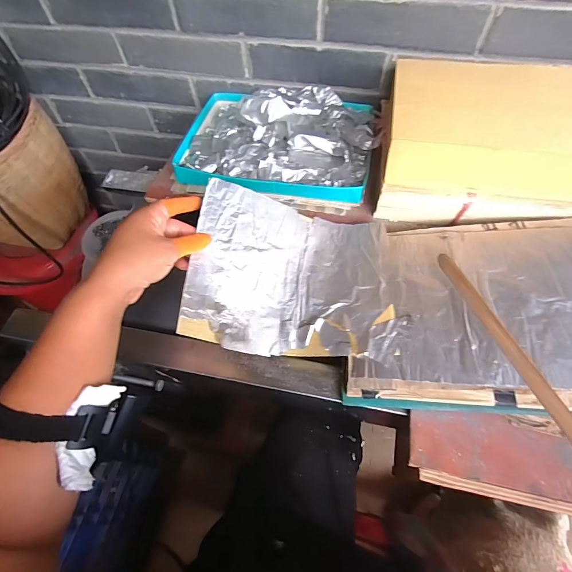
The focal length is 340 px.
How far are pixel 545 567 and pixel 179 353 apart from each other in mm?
541

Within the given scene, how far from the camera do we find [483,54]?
1.637 ft

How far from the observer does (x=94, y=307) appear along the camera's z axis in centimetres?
29.4

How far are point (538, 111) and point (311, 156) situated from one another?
0.937 ft

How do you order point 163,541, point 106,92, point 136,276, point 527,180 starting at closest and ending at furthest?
point 136,276, point 527,180, point 106,92, point 163,541

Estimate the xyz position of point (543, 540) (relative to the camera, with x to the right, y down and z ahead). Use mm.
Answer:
(304, 300, 395)

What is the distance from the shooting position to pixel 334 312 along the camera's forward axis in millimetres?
403

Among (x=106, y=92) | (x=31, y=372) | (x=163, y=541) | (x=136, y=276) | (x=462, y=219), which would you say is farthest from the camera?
(x=163, y=541)

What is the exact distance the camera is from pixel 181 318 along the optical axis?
13.30 inches

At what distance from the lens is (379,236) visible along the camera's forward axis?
1.474 feet

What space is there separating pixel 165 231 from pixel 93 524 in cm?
54.8

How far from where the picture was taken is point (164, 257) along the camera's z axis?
0.333 meters

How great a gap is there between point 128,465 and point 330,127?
72.2 cm

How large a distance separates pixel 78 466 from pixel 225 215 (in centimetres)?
27.7

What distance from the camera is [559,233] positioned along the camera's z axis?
1.297ft

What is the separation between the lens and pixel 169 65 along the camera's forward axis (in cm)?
62.4

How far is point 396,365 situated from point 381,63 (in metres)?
0.482

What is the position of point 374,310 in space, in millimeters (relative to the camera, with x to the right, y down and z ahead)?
(104, 29, 392)

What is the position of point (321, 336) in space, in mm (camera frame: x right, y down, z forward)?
(41, 58, 386)

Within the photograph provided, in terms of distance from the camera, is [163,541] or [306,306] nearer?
[306,306]

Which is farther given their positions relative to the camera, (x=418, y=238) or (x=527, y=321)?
(x=418, y=238)

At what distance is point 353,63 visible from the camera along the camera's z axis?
0.551m

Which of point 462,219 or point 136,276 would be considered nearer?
point 136,276
